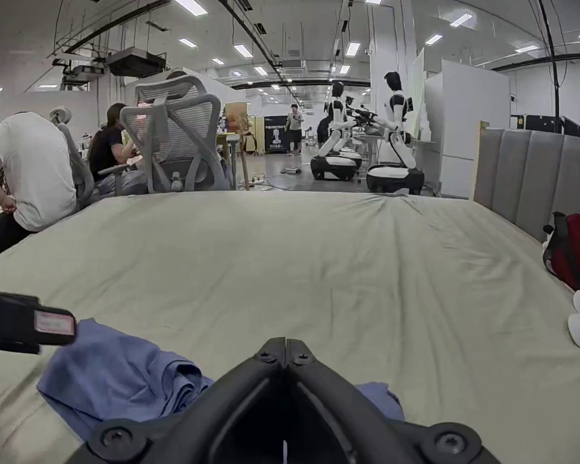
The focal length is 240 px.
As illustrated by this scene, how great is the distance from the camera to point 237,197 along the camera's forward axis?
3.087 ft

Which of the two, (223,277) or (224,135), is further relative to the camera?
(224,135)

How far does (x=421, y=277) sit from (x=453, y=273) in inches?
3.05

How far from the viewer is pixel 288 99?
6720 millimetres

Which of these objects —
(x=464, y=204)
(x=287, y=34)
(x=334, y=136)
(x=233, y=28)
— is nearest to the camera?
(x=464, y=204)

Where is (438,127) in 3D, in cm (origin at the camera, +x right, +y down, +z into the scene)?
(184.4, -130.4, 245.1)

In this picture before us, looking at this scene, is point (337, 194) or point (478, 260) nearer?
point (478, 260)

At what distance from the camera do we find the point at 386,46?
165.46 inches

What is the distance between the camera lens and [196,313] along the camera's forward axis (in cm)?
33.1

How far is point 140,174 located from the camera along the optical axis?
5.316 ft

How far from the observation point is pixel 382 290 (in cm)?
37.7

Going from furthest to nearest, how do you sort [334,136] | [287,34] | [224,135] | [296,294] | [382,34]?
1. [287,34]
2. [382,34]
3. [334,136]
4. [224,135]
5. [296,294]

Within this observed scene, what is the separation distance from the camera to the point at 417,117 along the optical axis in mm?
2732

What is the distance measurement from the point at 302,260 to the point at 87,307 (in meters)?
0.423

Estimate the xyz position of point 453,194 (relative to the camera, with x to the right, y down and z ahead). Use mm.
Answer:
(2036, -474, 2533)

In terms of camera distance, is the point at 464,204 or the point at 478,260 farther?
the point at 464,204

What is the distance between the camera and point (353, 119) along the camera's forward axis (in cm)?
323.4

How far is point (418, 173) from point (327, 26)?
6.124 meters

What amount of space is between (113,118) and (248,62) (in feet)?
22.156

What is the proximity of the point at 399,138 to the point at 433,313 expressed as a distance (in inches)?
108.06

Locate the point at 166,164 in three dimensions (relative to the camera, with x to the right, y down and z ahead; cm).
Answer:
(-64.0, -35.2, 111.5)

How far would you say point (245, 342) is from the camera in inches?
11.21

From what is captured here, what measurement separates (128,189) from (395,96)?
9.106 feet
